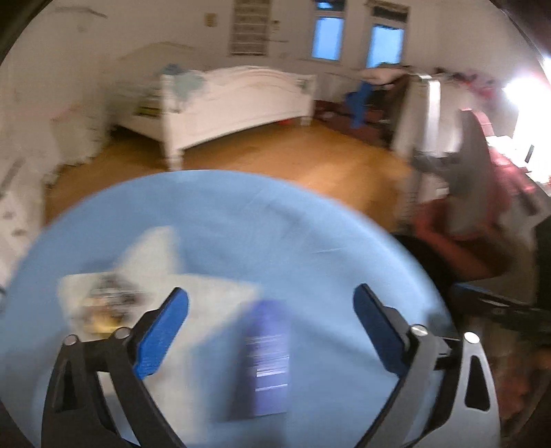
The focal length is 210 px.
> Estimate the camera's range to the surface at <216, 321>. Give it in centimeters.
I'd estimate 15.9 centimeters.
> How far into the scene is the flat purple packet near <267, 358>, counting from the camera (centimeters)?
Maybe 14.0 centimeters.
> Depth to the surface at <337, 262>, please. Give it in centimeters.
The camera is 20.7 centimeters from the surface at <337, 262>.
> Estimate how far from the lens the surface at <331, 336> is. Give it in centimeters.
Roughly 15.4 centimeters from the viewpoint.
